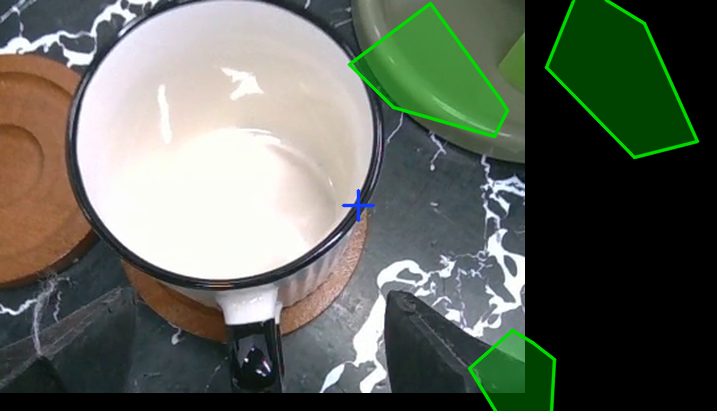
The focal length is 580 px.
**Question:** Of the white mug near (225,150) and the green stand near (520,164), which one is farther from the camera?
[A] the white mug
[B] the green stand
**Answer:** [B] the green stand

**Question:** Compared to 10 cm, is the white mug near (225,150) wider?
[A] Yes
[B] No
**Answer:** [B] No

